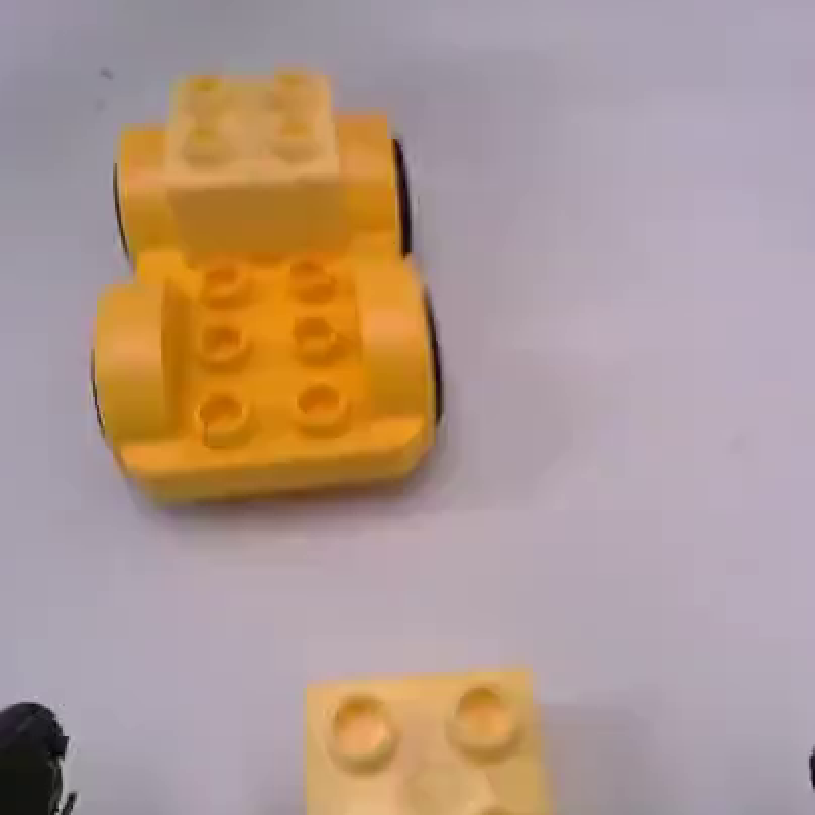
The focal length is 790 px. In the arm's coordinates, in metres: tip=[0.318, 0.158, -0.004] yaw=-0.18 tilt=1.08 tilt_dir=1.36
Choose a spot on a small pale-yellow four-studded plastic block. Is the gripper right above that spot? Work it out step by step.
Small pale-yellow four-studded plastic block: pixel (432, 787)
Where the gripper would land: (438, 775)
Error right in the picture ≈ -0.001 m
Error up in the picture ≈ -0.001 m
Picture right, in the arm's axes = (cos(yaw), sin(yaw)) = (cos(-0.18), sin(-0.18)) = (0.984, -0.179)
Picture up, in the arm's axes = (-sin(yaw), cos(yaw)) = (0.179, 0.984)
Move = error right * picture right + error up * picture up = -0.001 * (0.984, -0.179) + (-0.001) * (0.179, 0.984) = (-0.001, -0.001) m
New position = tip + move = (0.318, 0.158) + (-0.001, -0.001) = (0.317, 0.157) m
Distance to move = sqrt((-0.001)^2 + (-0.001)^2) = 0.001 m
Lined up (within 0.02 m)? 0.001 < 0.02, so yes
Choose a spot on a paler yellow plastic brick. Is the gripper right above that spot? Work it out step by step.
Paler yellow plastic brick: pixel (255, 204)
Where the gripper would land: (438, 775)
Error right in the picture ≈ -0.037 m
Error up in the picture ≈ 0.102 m
Picture right, in the arm's axes = (cos(yaw), sin(yaw)) = (cos(-0.18), sin(-0.18)) = (0.984, -0.179)
Picture up, in the arm's axes = (-sin(yaw), cos(yaw)) = (0.179, 0.984)
Move = error right * picture right + error up * picture up = -0.037 * (0.984, -0.179) + 0.102 * (0.179, 0.984) = (-0.018, 0.107) m
New position = tip + move = (0.318, 0.158) + (-0.018, 0.107) = (0.300, 0.265) m
Distance to move = sqrt((-0.018)^2 + 0.107^2) = 0.109 m
Lined up (within 0.02 m)? 0.109 >= 0.02, so no
